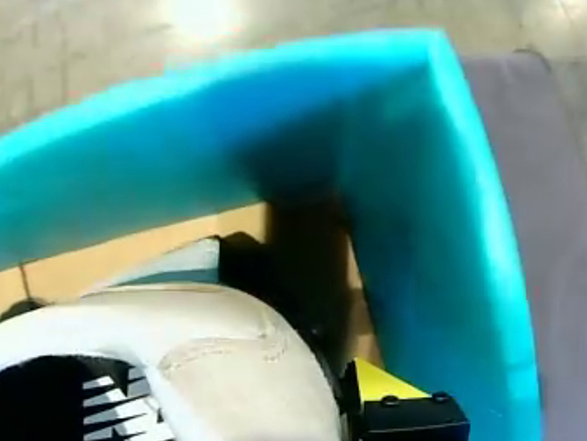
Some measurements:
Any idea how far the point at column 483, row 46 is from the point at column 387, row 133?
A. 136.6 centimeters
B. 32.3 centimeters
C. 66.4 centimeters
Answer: A. 136.6 centimeters
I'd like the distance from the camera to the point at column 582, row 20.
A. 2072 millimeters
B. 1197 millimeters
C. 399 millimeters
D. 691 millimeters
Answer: B. 1197 millimeters
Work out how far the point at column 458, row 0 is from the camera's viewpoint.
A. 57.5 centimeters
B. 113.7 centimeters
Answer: B. 113.7 centimeters
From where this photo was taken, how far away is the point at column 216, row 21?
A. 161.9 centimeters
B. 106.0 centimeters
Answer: B. 106.0 centimeters
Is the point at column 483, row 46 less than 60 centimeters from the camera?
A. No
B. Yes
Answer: A. No
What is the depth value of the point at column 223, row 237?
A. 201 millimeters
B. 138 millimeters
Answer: A. 201 millimeters
